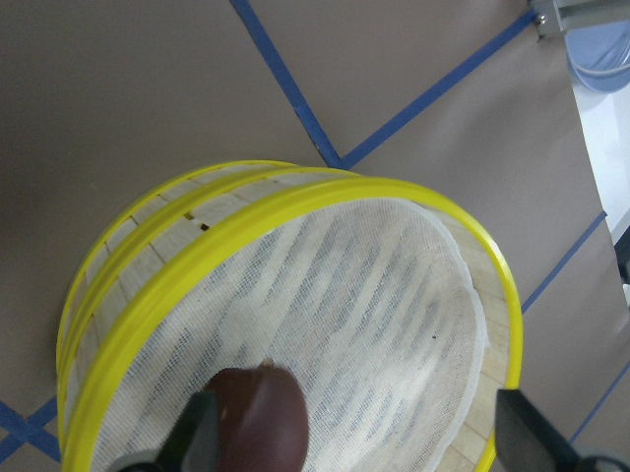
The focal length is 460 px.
* **the surface at x=139, y=184/the surface at x=4, y=92 closer to camera:** The surface at x=4, y=92
* **more remote of the surface at x=396, y=346 and the surface at x=502, y=230:** The surface at x=502, y=230
* **measured depth of the surface at x=138, y=356:** 165 millimeters
* **measured depth of the surface at x=174, y=236:** 174 millimeters
* **the surface at x=35, y=302 range from camera:** 237 millimeters
* **the surface at x=138, y=356 / the surface at x=4, y=92 distance:** 146 millimeters
